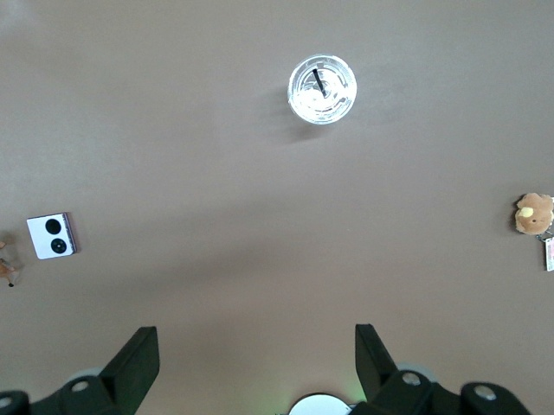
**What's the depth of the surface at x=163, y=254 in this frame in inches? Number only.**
26.6

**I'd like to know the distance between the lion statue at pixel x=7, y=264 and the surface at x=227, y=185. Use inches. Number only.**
19.2

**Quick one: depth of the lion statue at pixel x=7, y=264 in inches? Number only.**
26.9

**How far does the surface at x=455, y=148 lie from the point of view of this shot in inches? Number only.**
24.6

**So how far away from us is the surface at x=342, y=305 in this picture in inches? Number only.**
27.1

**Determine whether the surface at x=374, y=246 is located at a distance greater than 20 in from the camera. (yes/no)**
yes

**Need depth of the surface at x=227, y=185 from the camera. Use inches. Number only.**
25.4

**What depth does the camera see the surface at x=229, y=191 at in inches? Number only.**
25.5

